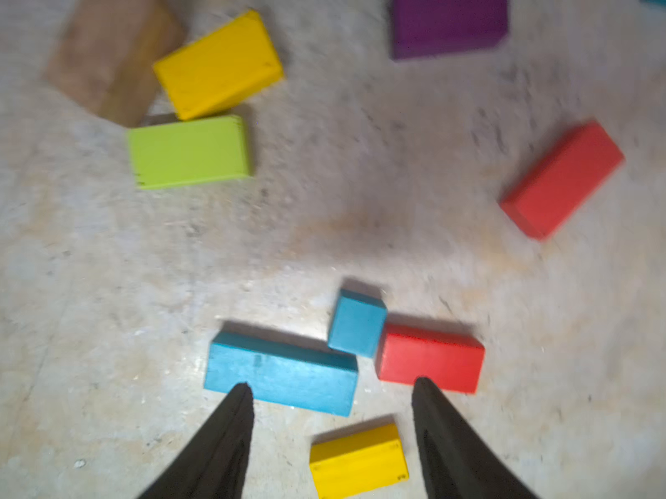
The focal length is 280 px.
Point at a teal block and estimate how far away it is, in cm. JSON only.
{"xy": [359, 317], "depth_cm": 16.0}
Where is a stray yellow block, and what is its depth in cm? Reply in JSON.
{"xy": [356, 463], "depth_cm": 17.4}
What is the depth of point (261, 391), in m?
0.165
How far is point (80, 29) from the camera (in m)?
0.128
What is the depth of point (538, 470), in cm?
19.1
